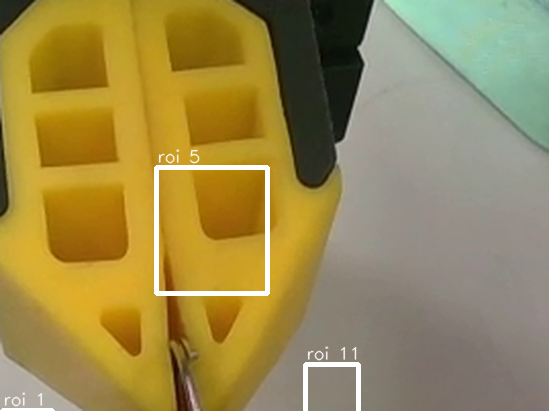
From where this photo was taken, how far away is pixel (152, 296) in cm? 9.8 cm
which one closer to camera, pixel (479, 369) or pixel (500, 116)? Pixel (479, 369)
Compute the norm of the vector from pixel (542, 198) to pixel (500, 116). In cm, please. 6.7 cm
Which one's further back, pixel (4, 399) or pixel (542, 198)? Pixel (542, 198)
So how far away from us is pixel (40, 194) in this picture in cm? 9.9 cm
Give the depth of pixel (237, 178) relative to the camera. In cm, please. 10.8 cm
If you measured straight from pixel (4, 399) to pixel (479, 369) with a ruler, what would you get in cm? 22.0 cm
